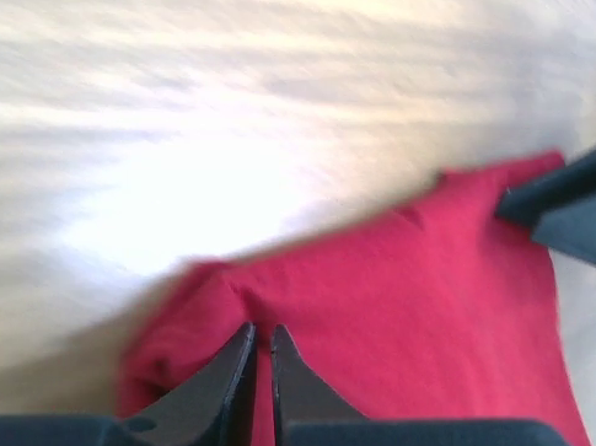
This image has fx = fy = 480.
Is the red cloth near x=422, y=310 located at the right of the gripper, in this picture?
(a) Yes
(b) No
a
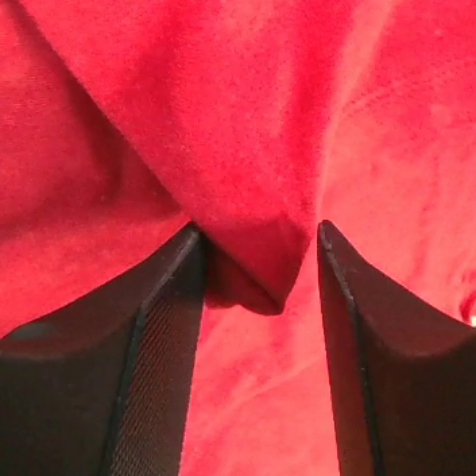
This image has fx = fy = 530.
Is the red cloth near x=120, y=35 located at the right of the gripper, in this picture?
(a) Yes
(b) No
b
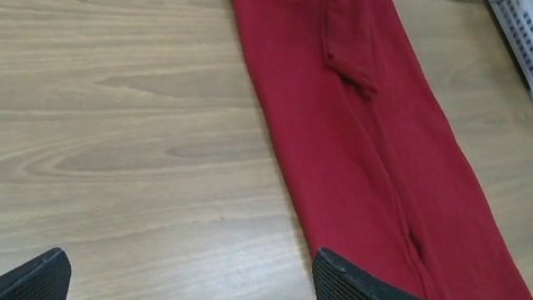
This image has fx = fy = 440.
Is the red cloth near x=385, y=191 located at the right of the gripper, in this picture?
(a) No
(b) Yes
b
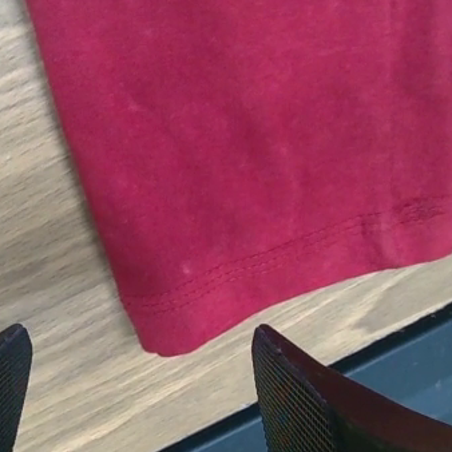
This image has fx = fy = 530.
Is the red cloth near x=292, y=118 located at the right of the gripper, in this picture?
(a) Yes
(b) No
a
